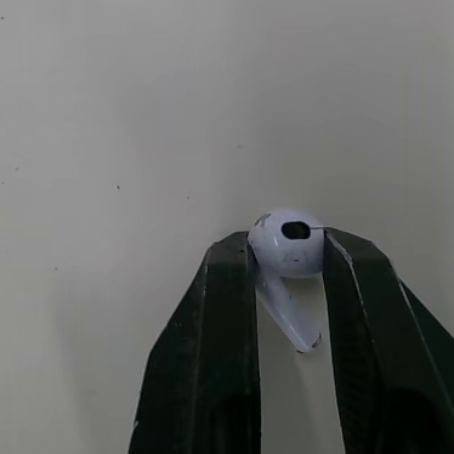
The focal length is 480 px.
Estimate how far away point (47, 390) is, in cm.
9.9
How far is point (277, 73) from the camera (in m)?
0.11
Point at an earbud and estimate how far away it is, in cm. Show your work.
Location: (287, 238)
Opposite edges: (282, 330), (287, 209)
Size in pixels = √((287 − 282)² + (330 − 209)²) = 121 px
Actual size ≈ 2.5 cm
Depth = focal length × actual size ÷ size in pixels = 480 × 2.5 ÷ 121 = 9.9 cm
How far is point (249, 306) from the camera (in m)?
0.07
